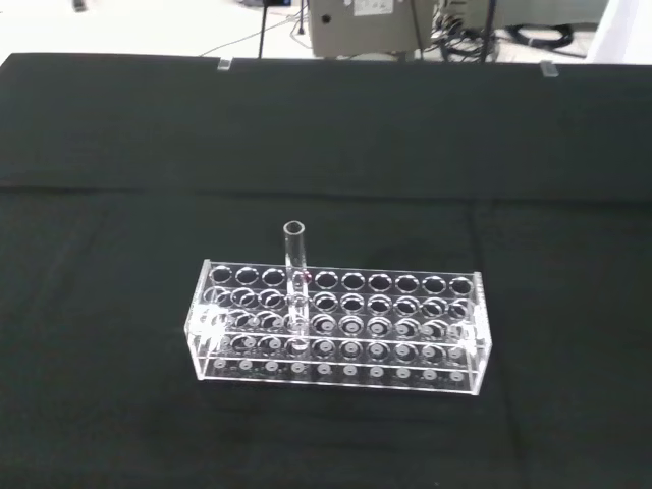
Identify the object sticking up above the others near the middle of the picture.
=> It is a clear test tube.
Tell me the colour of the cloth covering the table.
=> The cloth is black.
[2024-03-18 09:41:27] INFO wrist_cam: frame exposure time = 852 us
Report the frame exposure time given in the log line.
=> The frame exposure time is 852 us.
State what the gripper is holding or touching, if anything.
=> No gripper is visible in the photo, and nothing is seen being held.
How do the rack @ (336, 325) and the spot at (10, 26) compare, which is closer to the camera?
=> the rack @ (336, 325)
